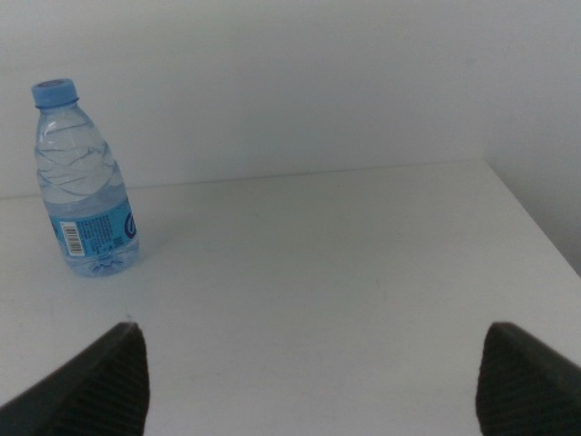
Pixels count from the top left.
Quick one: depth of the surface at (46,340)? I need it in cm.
40.2cm
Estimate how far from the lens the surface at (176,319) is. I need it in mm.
414mm
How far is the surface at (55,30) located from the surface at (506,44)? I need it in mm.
466mm
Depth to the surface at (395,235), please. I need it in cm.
50.1cm
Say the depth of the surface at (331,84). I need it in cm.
59.2cm
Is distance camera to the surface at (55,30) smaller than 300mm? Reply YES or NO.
NO
